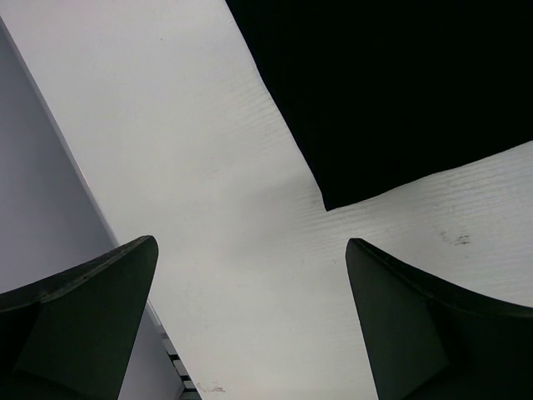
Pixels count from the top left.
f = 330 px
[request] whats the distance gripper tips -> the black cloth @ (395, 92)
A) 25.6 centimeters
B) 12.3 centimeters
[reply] B) 12.3 centimeters
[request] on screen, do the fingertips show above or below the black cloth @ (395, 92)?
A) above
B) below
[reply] B) below
